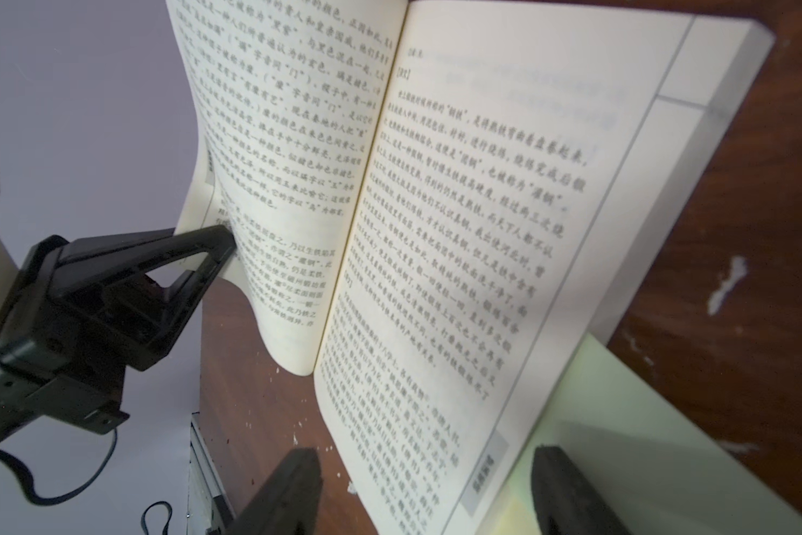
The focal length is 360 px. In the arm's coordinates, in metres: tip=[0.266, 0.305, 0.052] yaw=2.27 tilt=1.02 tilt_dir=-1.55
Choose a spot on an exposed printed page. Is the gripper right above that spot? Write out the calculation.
Exposed printed page: at (478, 271)
Spot straight below the gripper: (511, 427)
Gap right in the picture ≈ -0.007 m
Gap up in the picture ≈ 0.046 m
Picture right, in the arm's axes = (cos(yaw), sin(yaw)) = (cos(2.27), sin(2.27)) = (-0.644, 0.765)
Picture up, in the arm's axes = (-sin(yaw), cos(yaw)) = (-0.765, -0.644)
Move = gap right · picture right + gap up · picture up = -0.007 · (-0.644, 0.765) + 0.046 · (-0.765, -0.644) = (-0.031, -0.035) m
Target = tip + move = (0.266, 0.305) + (-0.031, -0.035) = (0.235, 0.270) m
Length of the move = √((-0.031)² + (-0.035)²) = 0.047 m
Lined up (within 0.02 m)? 0.047 ≥ 0.02, so no
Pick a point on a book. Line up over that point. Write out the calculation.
Book: at (453, 159)
Spot straight below the gripper: (511, 427)
Gap right in the picture ≈ -0.016 m
Gap up in the picture ≈ 0.085 m
Picture right, in the arm's axes = (cos(yaw), sin(yaw)) = (cos(2.27), sin(2.27)) = (-0.644, 0.765)
Picture up, in the arm's axes = (-sin(yaw), cos(yaw)) = (-0.765, -0.644)
Move = gap right · picture right + gap up · picture up = -0.016 · (-0.644, 0.765) + 0.085 · (-0.765, -0.644) = (-0.055, -0.067) m
Target = tip + move = (0.266, 0.305) + (-0.055, -0.067) = (0.211, 0.238) m
Length of the move = √((-0.055)² + (-0.067)²) = 0.087 m
Lined up before the move (within 0.02 m)? 0.087 ≥ 0.02, so no
